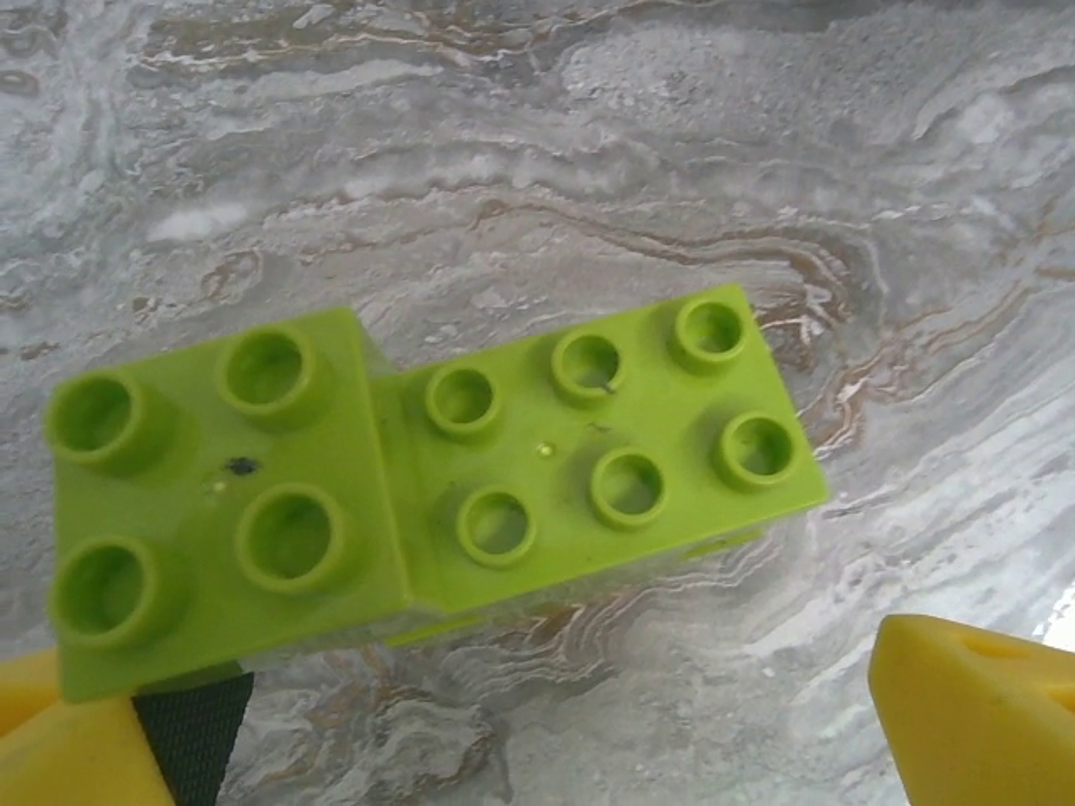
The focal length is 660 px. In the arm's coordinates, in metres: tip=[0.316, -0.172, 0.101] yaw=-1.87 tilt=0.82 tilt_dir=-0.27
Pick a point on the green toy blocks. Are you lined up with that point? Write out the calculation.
Green toy blocks: at (420, 479)
Spot straight below the gripper: (565, 657)
Error right in the image ~ -0.014 m
Error up in the image ~ 0.019 m
Image right, in the arm's axes = (cos(yaw), sin(yaw)) = (cos(-1.87), sin(-1.87)) = (-0.295, -0.956)
Image up, in the arm's axes = (-sin(yaw), cos(yaw)) = (0.956, -0.295)
Move = error right * image right + error up * image up = -0.014 * (-0.295, -0.956) + 0.019 * (0.956, -0.295) = (0.022, 0.008) m
Target = tip + move = (0.316, -0.172) + (0.022, 0.008) = (0.338, -0.164) m
Length of the move = sqrt(0.022**2 + 0.008**2) = 0.023 m
Lined up (within 0.02 m)? 0.023 >= 0.02, so no
